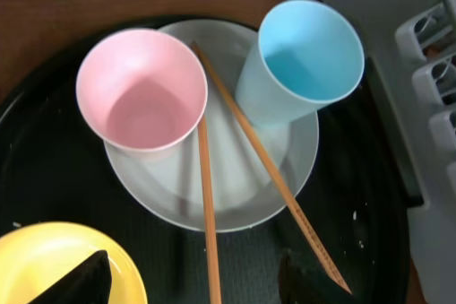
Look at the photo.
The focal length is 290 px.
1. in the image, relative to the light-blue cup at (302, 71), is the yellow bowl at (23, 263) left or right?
left
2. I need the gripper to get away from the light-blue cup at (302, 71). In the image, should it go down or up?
down
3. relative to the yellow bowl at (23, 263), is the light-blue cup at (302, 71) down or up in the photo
up
